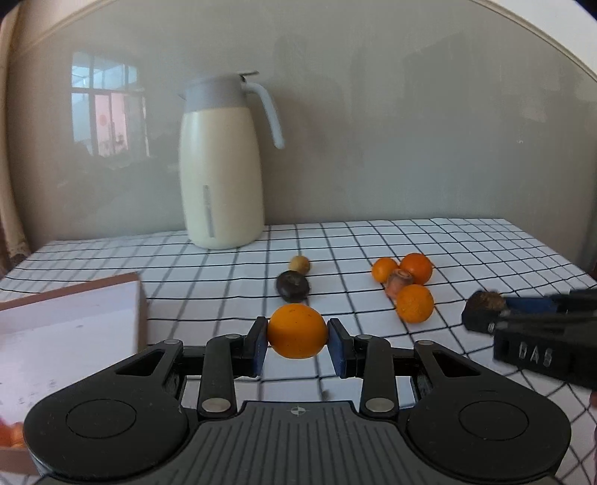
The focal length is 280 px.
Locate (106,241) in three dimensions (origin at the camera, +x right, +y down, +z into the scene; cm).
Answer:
(-39.8, -3.3, 47.8)

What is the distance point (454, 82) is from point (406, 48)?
126 mm

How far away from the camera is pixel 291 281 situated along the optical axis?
30.4 cm

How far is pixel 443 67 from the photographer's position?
0.417m

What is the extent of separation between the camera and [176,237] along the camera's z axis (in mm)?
483

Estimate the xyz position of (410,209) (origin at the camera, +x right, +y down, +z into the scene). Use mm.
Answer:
(236, -102, 550)

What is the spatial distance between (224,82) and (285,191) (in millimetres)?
237

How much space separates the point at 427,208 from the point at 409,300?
14.58 inches

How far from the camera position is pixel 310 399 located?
0.638 feet

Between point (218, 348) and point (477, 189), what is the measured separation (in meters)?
0.657

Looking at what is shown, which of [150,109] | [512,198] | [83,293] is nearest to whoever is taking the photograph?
[83,293]

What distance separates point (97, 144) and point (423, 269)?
2.078 ft

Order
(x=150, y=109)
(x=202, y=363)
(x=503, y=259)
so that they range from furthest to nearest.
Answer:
(x=150, y=109), (x=503, y=259), (x=202, y=363)

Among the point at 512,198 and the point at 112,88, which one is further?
the point at 512,198

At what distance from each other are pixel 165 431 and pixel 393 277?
289mm

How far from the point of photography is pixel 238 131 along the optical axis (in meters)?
0.373

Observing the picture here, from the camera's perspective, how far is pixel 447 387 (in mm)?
63

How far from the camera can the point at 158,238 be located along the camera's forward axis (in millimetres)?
479

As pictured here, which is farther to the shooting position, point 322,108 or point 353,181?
point 353,181

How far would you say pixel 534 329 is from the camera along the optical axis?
3.80 inches

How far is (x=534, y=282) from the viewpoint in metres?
0.314

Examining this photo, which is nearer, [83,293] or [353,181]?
[83,293]

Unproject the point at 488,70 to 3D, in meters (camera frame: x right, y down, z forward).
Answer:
(0.427, -0.422, 0.411)
